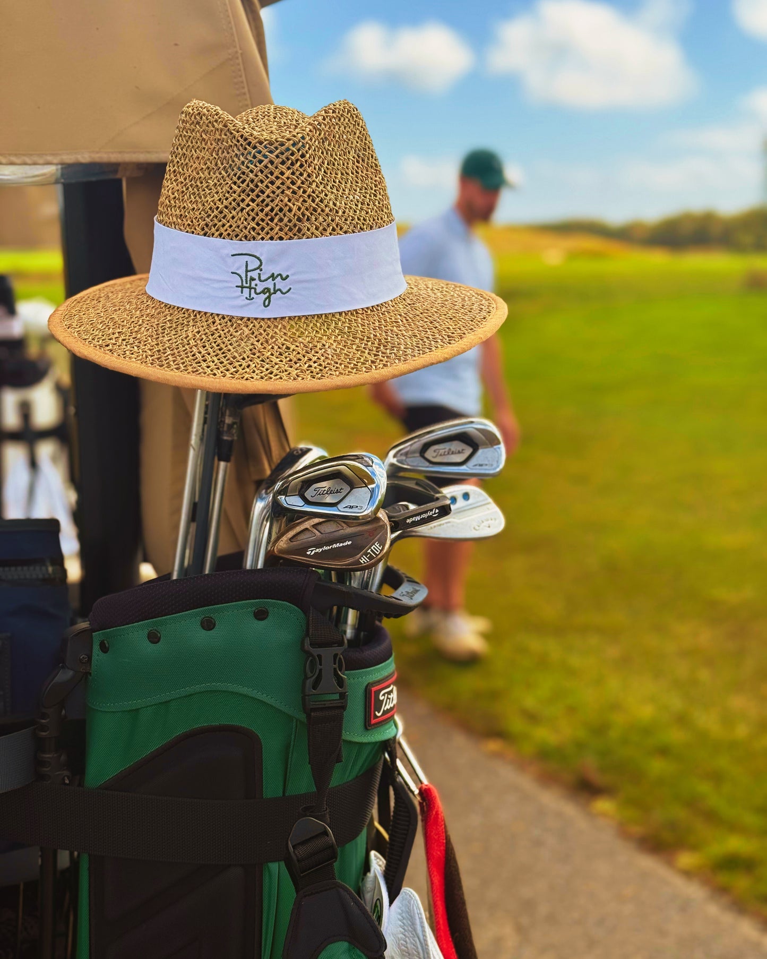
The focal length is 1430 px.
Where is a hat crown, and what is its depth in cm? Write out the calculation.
Position in the image: (272, 174)
Edges: (167, 172), (381, 177)
Size in the image = √((381 - 167)² + (177 - 172)²) = 214 px
True size ≈ 15.8 cm
Distance from the camera = focal length × true size / size in the image = 1430 × 15.8 / 214 = 105.6 cm
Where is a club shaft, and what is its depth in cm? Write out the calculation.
Position in the image: (190, 484)
Edges: (177, 578), (201, 390)
Size in the image = √((201 - 177)² + (578 - 390)²) = 190 px
True size ≈ 15.5 cm
Distance from the camera = focal length × true size / size in the image = 1430 × 15.5 / 190 = 116.7 cm
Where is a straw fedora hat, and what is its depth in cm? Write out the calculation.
Position in the image: (275, 268)
Edges: (53, 315), (494, 296)
Size in the image = √((494 - 53)² + (315 - 296)²) = 441 px
True size ≈ 32.4 cm
Distance from the camera = focal length × true size / size in the image = 1430 × 32.4 / 441 = 105.1 cm
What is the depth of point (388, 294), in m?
1.098
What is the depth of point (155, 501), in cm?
130.3
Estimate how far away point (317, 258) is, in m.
1.046
